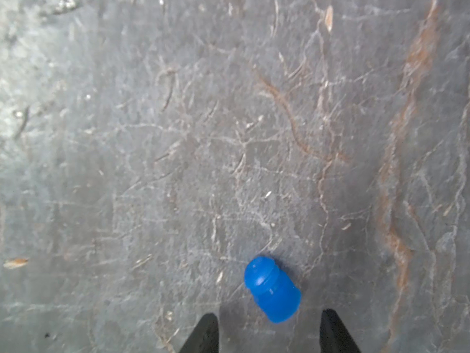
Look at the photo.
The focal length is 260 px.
object width the blue stopper at <277, 295> = 0.6 in.
the blue stopper at <277, 295> longest visible dimension = 1.0 in.
the blue stopper at <277, 295> depth value = 3.8 in.
